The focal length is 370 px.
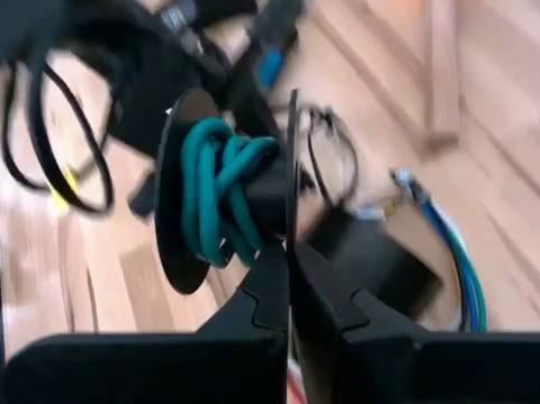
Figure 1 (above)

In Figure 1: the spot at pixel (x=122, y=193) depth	44.8 cm.
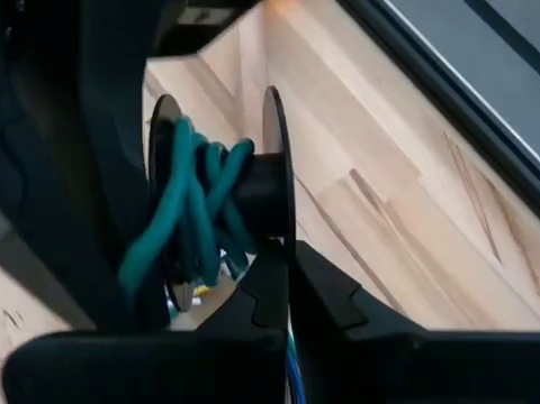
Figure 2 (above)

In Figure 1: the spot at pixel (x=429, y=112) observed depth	34.2 cm.
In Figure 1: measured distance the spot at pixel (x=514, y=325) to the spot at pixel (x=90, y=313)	40.6 cm.
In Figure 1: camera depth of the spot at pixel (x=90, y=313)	40.2 cm.
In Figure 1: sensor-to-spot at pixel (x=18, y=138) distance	55.7 cm.
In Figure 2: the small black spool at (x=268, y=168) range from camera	11.3 cm.
